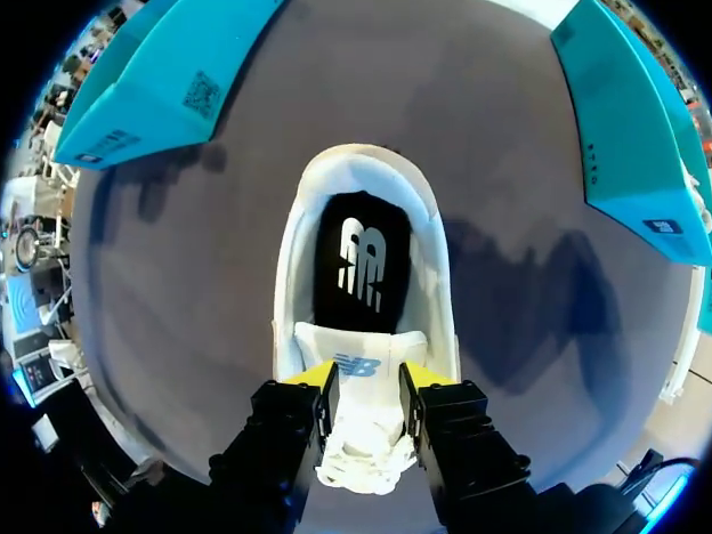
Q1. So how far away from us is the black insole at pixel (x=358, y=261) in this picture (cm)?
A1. 15.2 centimetres or so.

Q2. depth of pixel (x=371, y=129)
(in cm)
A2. Roughly 18.3 centimetres from the viewpoint.

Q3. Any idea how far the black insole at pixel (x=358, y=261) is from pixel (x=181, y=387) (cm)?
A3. I get 30.7 centimetres.

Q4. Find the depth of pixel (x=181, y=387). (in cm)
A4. Around 23.5 centimetres.

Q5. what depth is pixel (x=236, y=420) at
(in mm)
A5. About 228 millimetres.

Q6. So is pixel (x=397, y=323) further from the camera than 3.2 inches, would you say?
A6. Yes.

